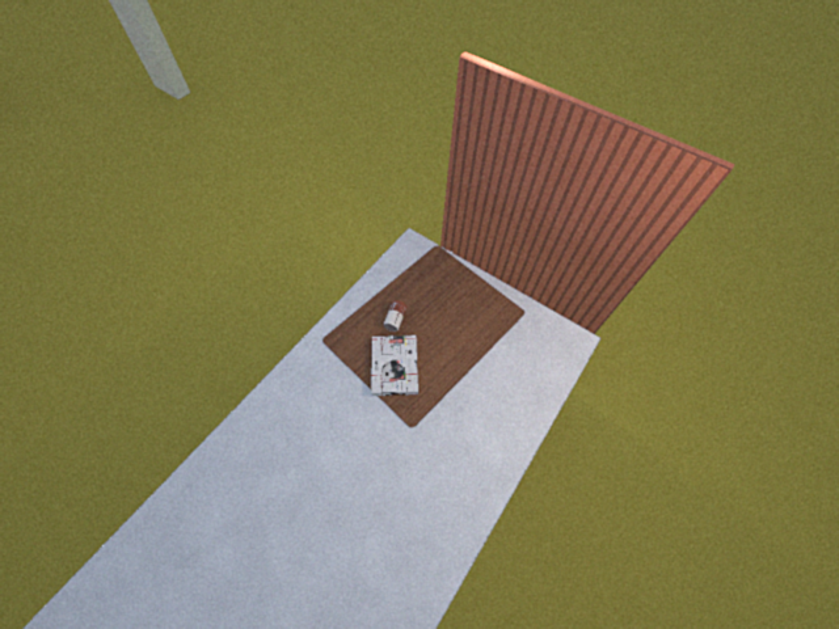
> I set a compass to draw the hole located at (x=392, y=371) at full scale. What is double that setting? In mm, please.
46 mm.
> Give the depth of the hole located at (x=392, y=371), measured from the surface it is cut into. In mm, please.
15 mm.
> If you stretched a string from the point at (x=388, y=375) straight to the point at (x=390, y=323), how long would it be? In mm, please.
111 mm.
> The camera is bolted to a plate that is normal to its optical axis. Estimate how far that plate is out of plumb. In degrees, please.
60 degrees.
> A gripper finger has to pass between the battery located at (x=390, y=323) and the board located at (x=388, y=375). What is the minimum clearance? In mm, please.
17 mm.
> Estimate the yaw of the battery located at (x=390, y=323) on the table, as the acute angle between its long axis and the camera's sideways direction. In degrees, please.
72 degrees.
